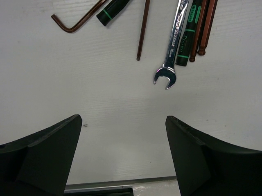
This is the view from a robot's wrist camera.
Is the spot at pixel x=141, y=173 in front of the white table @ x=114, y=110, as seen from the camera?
no

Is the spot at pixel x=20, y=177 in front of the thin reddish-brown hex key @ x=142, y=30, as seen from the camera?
yes

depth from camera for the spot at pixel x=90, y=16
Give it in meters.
The spot at pixel x=90, y=16 appears at a camera distance of 0.217 m.

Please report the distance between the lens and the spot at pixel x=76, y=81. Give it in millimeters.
The z-distance from the camera to the spot at pixel x=76, y=81 is 252 mm.

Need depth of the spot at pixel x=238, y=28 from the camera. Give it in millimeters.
The z-distance from the camera to the spot at pixel x=238, y=28 is 220 mm.

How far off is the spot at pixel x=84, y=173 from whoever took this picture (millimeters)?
Looking through the camera, the spot at pixel x=84, y=173 is about 322 mm away.

